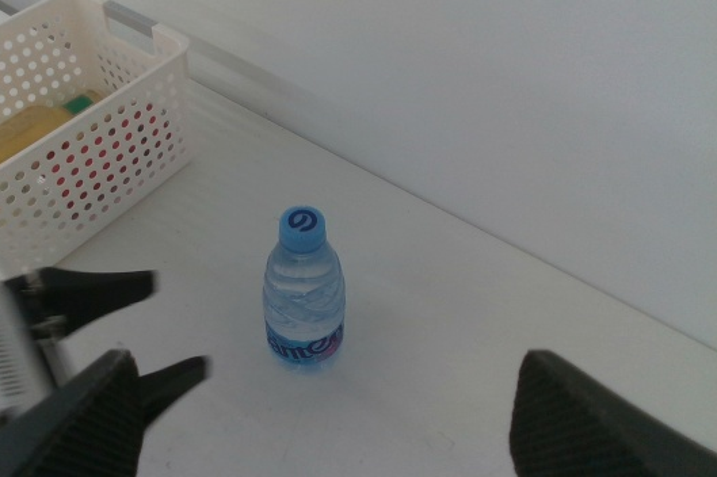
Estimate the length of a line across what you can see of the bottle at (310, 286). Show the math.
Real size ≈ 5.9 cm
Edges: (263, 286), (344, 286)
Size in pixels = 344 − 263 = 81 px
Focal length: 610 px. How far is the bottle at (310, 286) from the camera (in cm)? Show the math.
Distance = focal length × real size / size in pixels = 610 × 5.9 / 81 = 44.4 cm
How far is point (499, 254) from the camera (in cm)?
58.8
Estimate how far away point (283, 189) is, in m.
0.651
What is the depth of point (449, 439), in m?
0.469
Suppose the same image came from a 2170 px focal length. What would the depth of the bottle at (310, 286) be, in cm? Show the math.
Distance = focal length × real size / size in pixels = 2170 × 5.9 / 81 = 158.1 cm
